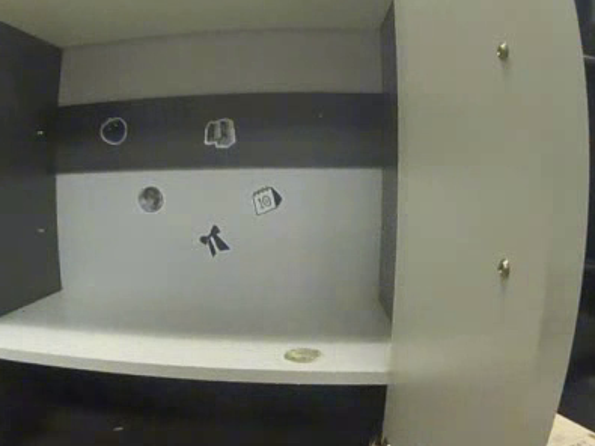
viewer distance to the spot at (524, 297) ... 154 millimeters
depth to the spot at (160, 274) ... 681 millimeters
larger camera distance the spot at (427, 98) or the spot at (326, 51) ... the spot at (326, 51)
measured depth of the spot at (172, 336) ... 477 millimeters
